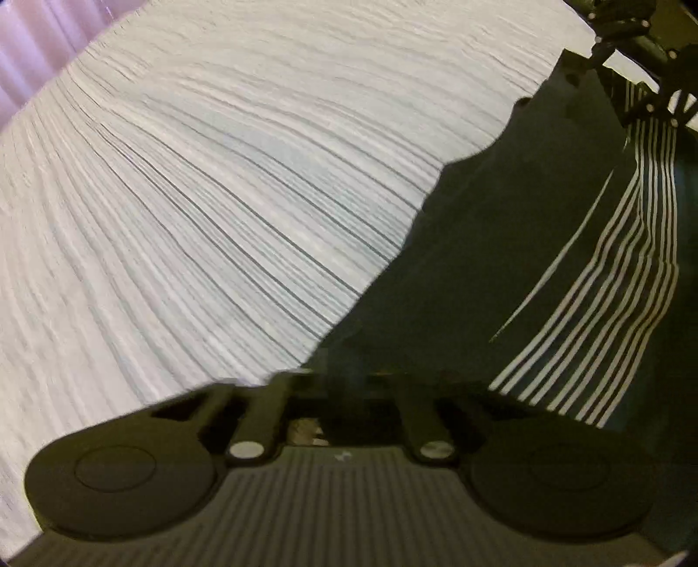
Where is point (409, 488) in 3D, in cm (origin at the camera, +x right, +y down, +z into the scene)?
(1.2, 3.8, 5.3)

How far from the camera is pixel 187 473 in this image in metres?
0.051

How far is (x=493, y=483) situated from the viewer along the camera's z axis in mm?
50

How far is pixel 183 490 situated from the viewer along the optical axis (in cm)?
4.7

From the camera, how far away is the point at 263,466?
58mm

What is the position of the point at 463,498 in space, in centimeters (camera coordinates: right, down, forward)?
(2.2, 4.0, 4.9)

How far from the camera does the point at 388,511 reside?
0.157 feet

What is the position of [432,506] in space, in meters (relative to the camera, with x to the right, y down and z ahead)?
(0.015, 0.040, 0.049)

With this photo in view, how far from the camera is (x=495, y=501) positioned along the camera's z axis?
1.80 inches

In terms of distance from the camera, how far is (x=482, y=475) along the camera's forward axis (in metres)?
0.052

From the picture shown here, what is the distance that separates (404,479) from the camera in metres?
0.056

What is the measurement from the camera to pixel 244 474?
55 millimetres
